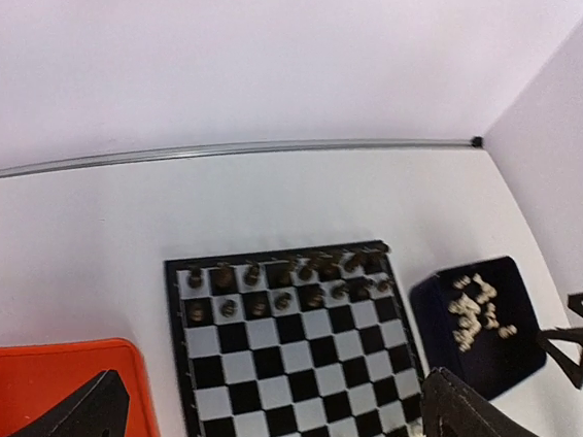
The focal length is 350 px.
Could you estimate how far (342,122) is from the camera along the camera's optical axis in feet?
1.807

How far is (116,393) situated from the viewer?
0.086m

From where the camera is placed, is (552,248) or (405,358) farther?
(552,248)

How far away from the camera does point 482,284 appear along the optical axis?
48.4cm

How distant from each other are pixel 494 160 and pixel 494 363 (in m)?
0.468

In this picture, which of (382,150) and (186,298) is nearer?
(186,298)

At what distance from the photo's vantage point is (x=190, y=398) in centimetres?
30.4

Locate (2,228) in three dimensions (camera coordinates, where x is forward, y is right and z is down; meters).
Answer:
(0.333, -0.359, 0.013)

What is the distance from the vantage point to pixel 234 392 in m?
0.319

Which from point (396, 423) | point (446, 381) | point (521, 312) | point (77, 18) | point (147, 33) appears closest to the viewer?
point (446, 381)

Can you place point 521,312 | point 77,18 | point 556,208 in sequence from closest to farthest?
point 77,18, point 521,312, point 556,208

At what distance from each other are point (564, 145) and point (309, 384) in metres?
0.639

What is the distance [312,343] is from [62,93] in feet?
1.341

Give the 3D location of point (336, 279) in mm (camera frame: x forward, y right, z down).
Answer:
(416, 54, 74)

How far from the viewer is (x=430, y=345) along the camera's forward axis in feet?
1.331

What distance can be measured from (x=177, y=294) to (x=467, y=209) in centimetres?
49.8

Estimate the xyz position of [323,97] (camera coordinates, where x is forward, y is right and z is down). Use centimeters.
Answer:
(49.1, 4.8, -17.6)

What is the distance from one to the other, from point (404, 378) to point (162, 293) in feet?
0.977

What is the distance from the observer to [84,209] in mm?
382

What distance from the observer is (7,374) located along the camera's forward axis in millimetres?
258

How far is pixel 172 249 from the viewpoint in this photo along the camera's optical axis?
39.2 cm

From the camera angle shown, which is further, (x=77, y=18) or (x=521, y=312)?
(x=521, y=312)

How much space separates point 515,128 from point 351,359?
2.007 feet
